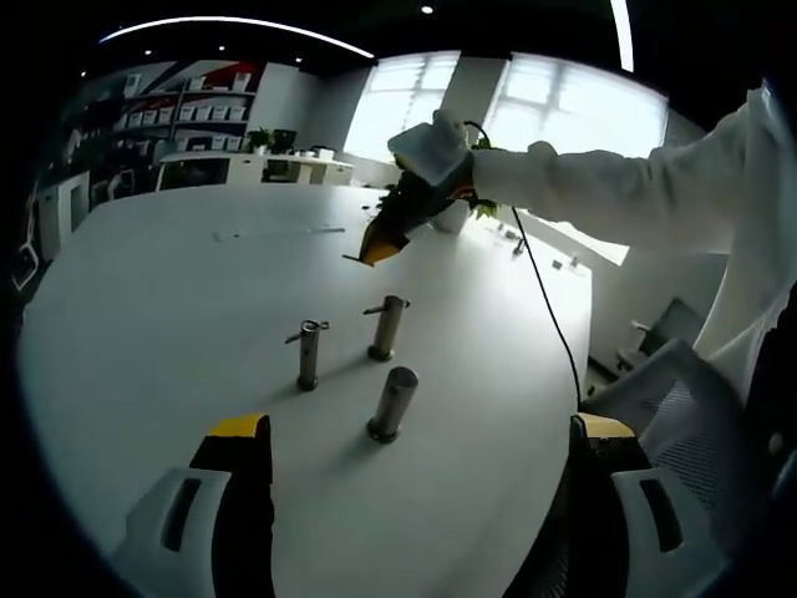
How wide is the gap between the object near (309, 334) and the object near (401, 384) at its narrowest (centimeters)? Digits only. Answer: 5.4
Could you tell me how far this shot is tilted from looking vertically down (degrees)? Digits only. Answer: 62
